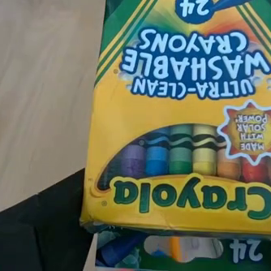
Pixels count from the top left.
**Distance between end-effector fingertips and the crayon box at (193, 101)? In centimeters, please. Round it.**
3

